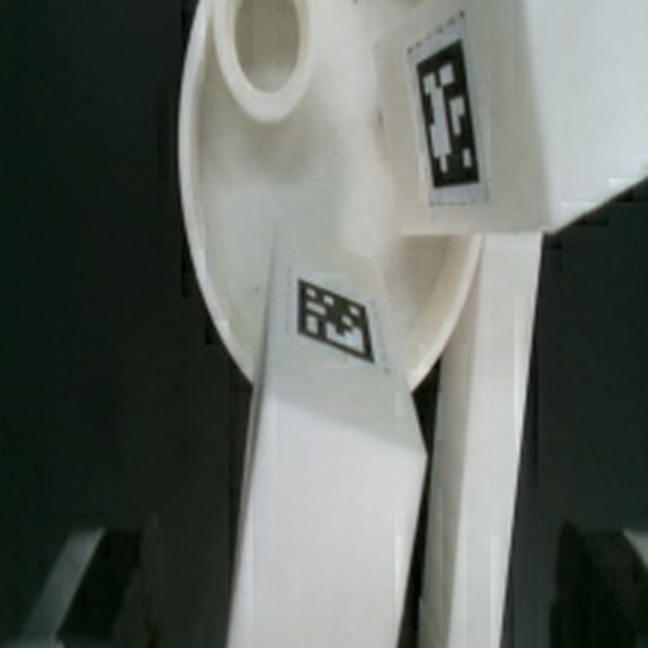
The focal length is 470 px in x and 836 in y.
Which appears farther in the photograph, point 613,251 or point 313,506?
point 613,251

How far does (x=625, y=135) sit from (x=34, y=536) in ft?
0.687

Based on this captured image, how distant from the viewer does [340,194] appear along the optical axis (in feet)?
0.586

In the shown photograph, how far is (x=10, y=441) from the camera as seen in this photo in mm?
181

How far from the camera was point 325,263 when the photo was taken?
149 mm

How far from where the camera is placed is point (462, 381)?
17.5 cm

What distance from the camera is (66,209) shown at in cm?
17.4

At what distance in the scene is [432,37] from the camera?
0.412ft

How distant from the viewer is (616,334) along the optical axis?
0.201m

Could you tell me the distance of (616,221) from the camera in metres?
0.195

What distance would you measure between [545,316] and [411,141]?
0.088m

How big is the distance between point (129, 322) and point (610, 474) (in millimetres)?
207

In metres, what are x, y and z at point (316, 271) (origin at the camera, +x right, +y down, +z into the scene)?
(-0.002, -0.009, 0.144)

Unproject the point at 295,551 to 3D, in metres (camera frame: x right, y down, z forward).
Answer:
(-0.006, 0.027, 0.099)

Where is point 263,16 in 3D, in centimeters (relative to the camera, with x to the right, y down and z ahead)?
(-2.2, -6.3, 17.1)

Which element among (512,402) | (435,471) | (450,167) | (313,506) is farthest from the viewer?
(435,471)

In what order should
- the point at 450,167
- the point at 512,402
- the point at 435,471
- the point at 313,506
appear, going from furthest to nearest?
the point at 435,471
the point at 512,402
the point at 450,167
the point at 313,506

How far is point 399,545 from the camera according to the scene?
101 millimetres

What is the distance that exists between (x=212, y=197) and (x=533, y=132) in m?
0.117

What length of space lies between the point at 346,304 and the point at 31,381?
12.7cm

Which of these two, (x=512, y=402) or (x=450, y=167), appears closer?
(x=450, y=167)

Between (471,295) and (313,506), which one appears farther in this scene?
(471,295)

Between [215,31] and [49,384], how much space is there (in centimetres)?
10.0
